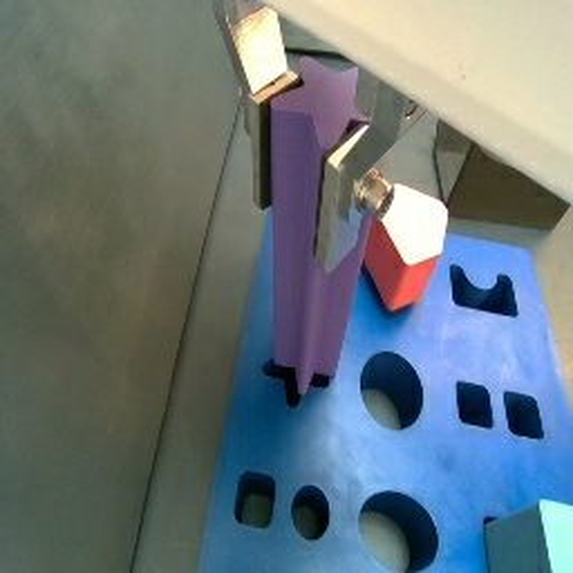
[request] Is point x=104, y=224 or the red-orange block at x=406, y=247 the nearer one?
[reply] red-orange block at x=406, y=247
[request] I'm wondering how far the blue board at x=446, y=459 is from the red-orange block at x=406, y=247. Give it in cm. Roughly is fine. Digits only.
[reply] 10
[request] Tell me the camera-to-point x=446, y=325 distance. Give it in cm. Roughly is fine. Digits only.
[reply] 26
